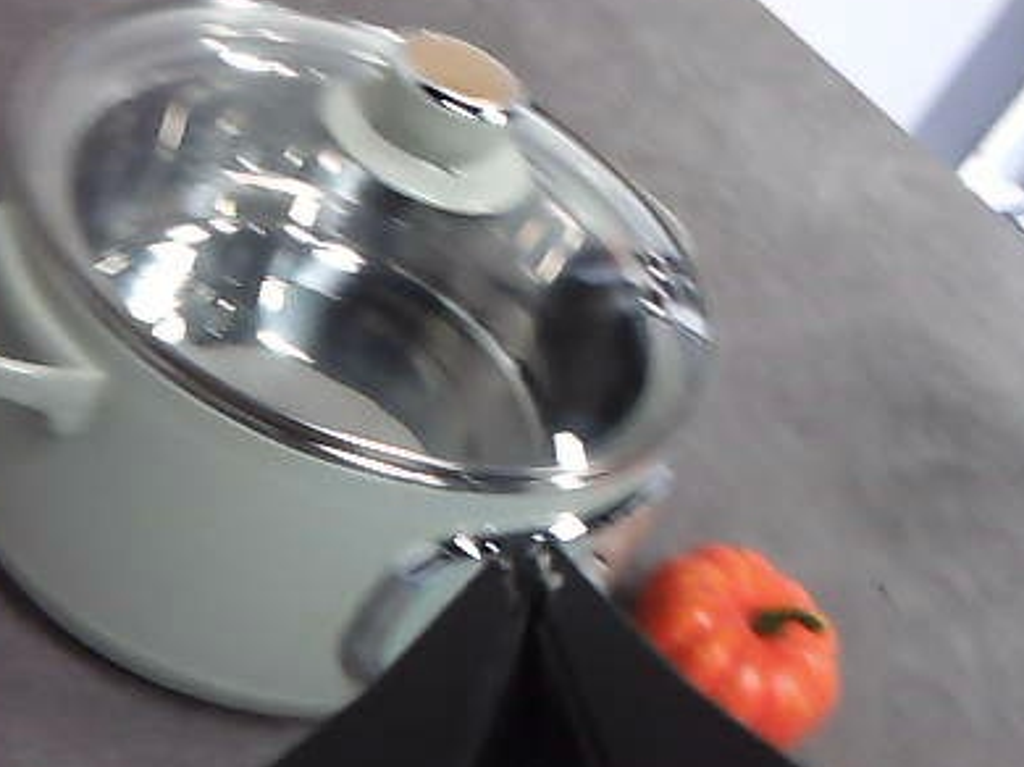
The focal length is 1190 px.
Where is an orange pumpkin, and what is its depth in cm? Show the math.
Pixel: (746, 634)
Opposite edges: (672, 560), (828, 716)
Apparent size = √((828 - 672)² + (716 - 560)²) = 221 px
True size ≈ 8.2 cm
Depth = focal length × true size / apparent size = 1190 × 8.2 / 221 = 44.2 cm
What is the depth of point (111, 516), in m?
0.339
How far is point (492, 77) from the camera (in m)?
0.379
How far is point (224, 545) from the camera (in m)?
0.330
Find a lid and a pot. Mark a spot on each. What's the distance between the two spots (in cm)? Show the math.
Lid: pixel (319, 240), depth ≈ 48.7 cm
Pot: pixel (308, 332), depth ≈ 51.3 cm
Difference across the image ≈ 3.9 cm
Depth difference = 51.3 - 48.7 = 2.6 cm
Straight-line distance = √(difference across the image² + depth difference²) = √(3.9² + 2.6²) = 4.7 cm
